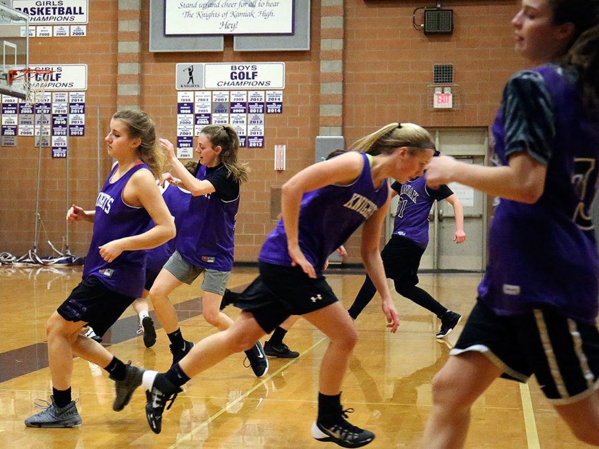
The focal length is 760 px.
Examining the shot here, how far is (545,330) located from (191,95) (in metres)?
12.5

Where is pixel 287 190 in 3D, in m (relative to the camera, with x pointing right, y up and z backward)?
(-0.05, 0.13, -3.01)

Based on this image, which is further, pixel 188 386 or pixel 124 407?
pixel 188 386

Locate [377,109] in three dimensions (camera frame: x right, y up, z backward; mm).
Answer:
(1399, 2051, -13498)

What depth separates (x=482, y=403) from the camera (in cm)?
425

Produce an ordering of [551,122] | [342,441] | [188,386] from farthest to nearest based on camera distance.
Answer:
[188,386] → [342,441] → [551,122]

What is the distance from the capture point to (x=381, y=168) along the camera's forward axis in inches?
125

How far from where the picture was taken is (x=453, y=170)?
197cm

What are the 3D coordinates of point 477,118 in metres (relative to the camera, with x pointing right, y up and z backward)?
(3.09, 1.84, -13.13)

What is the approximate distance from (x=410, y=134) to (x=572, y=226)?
1.27 metres

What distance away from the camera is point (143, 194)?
11.8 feet

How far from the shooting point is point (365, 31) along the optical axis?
44.2 feet

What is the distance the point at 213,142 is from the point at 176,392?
6.89ft

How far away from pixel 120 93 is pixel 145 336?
29.8 ft

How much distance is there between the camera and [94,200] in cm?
1415

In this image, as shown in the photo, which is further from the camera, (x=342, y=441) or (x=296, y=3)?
(x=296, y=3)

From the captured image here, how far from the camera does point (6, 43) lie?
12223mm

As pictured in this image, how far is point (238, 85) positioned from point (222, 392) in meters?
9.95

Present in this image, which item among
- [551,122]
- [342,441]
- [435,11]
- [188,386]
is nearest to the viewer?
[551,122]

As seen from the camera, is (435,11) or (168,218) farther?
(435,11)

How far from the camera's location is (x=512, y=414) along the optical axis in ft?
13.1

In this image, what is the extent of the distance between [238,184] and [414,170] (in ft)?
6.74

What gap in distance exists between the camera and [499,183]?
1868mm
